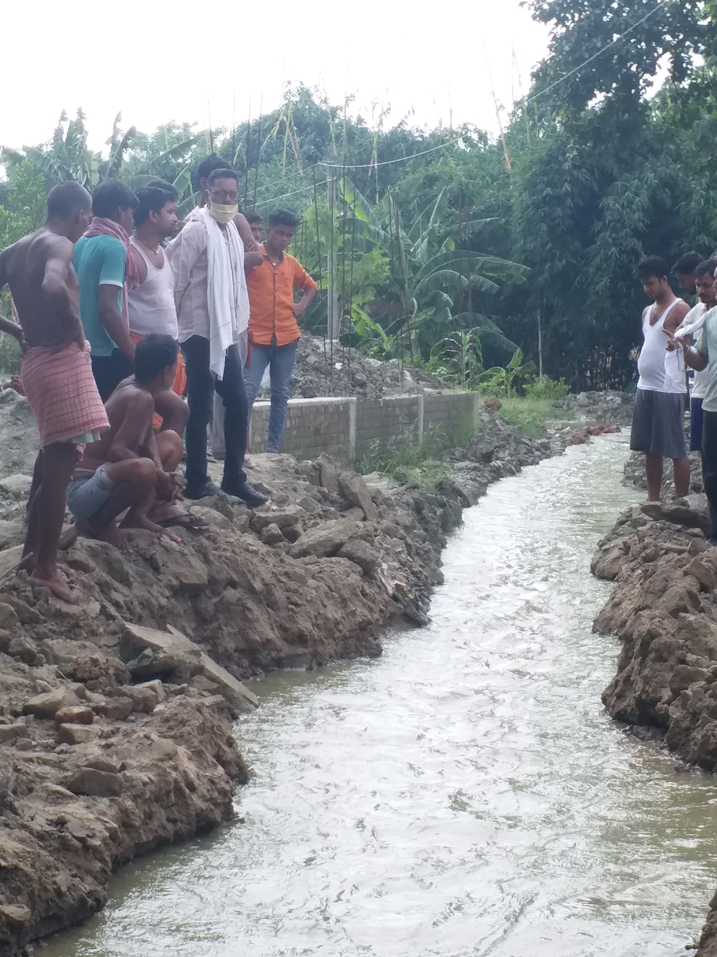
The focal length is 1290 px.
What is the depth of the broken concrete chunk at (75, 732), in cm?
462.1
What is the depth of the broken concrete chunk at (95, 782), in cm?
423.8
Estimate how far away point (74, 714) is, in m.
4.73
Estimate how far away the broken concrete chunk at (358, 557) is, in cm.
784.0
